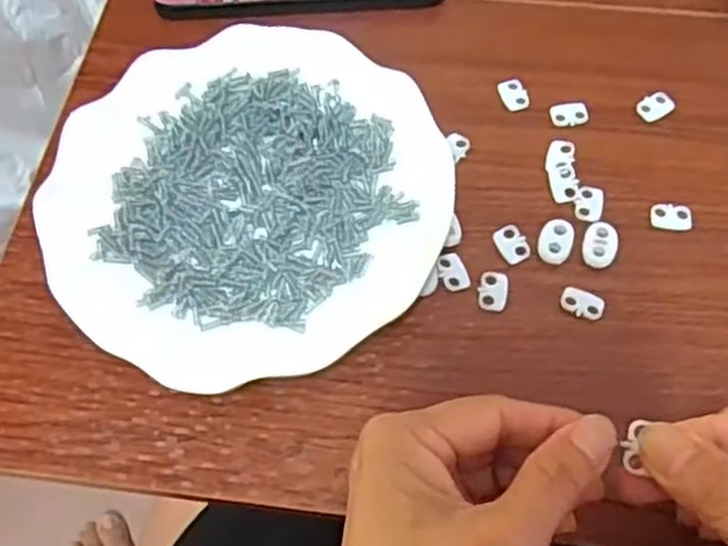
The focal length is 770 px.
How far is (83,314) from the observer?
32.9 centimetres

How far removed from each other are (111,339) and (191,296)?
0.039 m

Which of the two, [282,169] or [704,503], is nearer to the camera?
[704,503]

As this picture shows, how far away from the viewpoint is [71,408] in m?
0.337

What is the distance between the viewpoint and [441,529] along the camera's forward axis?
0.239 m

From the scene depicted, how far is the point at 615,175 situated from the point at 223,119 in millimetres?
197

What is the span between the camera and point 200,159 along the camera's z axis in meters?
0.379

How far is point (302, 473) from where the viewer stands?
32.0 cm

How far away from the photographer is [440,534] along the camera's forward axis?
0.238 meters

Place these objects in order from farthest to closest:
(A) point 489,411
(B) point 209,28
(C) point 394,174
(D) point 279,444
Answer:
(B) point 209,28 → (C) point 394,174 → (D) point 279,444 → (A) point 489,411

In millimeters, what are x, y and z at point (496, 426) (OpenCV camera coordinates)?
(47, 54, 271)

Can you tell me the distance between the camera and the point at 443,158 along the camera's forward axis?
0.360m

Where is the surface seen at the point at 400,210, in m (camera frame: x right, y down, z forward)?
(0.017, -0.029, 0.356)

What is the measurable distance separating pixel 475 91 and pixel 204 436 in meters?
0.219

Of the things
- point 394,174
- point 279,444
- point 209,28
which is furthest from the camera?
point 209,28

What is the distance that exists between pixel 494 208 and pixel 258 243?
11.5 cm

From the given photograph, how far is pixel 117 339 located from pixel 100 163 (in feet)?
0.319

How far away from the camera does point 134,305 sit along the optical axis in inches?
13.29

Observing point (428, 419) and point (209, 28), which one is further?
point (209, 28)

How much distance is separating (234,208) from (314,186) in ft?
0.131

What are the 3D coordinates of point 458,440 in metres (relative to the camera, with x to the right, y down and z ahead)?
(0.033, 0.057, 0.266)

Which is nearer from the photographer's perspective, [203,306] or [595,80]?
[203,306]

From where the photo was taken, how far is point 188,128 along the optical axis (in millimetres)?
384
